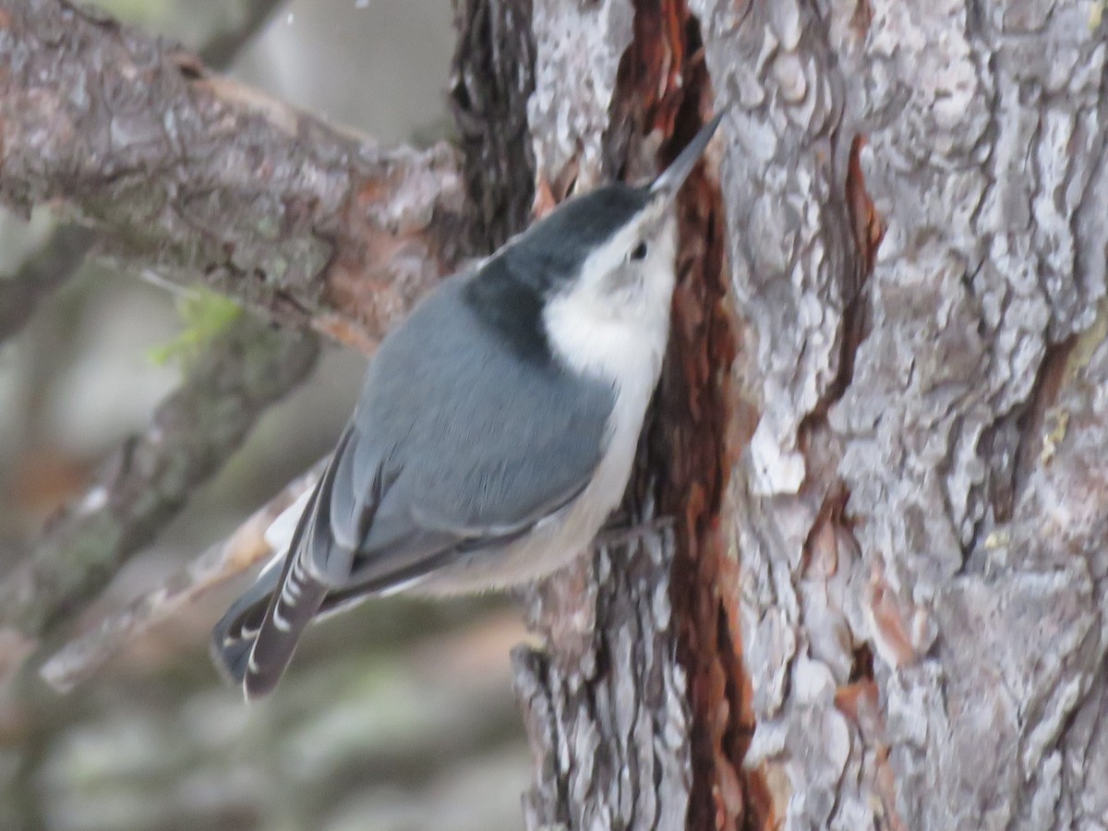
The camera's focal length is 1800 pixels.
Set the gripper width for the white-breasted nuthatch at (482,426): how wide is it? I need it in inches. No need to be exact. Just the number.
2
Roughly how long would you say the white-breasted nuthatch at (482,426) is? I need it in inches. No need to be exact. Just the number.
5
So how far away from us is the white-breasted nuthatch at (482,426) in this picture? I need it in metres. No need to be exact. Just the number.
0.33
